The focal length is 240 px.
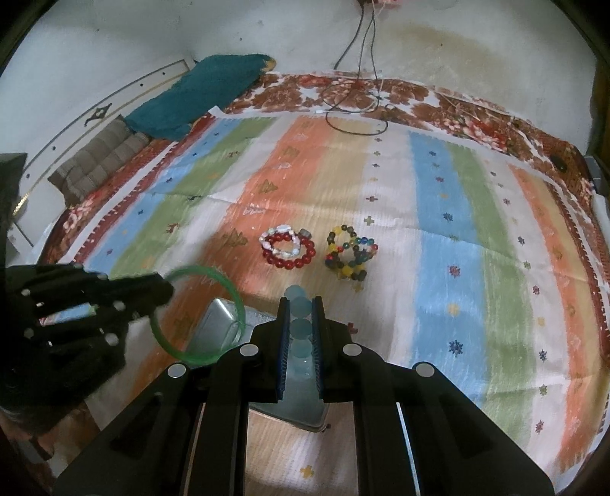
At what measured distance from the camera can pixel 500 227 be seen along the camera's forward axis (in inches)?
13.12

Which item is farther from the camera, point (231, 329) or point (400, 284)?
point (400, 284)

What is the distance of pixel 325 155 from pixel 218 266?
1.059ft

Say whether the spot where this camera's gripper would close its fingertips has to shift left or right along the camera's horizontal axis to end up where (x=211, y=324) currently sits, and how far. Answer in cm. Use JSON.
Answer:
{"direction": "left", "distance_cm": 9.6}

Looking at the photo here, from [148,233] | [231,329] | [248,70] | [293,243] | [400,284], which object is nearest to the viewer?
[231,329]

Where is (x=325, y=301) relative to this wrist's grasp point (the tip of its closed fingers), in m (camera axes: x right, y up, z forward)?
(0.025, -0.028, 0.155)

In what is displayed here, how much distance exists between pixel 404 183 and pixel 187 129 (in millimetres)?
661

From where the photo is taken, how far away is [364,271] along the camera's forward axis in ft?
0.996

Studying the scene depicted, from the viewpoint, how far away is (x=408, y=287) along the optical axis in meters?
0.283

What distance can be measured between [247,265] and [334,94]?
0.700 metres

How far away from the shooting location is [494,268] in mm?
283

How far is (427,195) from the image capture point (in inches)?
15.17

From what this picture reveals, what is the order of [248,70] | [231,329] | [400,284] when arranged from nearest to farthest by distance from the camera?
[231,329] < [400,284] < [248,70]

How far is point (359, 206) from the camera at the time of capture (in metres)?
0.374

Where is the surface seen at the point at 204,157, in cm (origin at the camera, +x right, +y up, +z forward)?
(-25.4, 23.4, 52.3)

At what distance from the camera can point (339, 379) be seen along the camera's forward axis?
0.225 ft

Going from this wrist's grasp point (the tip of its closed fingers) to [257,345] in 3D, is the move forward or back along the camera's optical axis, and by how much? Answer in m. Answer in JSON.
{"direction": "back", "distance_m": 0.046}

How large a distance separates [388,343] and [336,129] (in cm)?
51.7

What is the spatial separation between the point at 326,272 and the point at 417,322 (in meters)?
0.136

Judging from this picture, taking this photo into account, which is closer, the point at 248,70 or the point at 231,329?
the point at 231,329

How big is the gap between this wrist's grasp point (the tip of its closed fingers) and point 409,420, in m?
0.084

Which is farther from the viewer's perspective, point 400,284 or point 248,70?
point 248,70

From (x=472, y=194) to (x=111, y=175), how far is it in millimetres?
979

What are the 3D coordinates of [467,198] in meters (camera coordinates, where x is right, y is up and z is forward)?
(0.328, 0.102, 0.381)

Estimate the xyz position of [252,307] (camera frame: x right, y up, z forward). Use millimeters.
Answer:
(-64, -72, 281)

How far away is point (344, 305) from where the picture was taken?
0.279 m

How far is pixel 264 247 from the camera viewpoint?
0.332 m
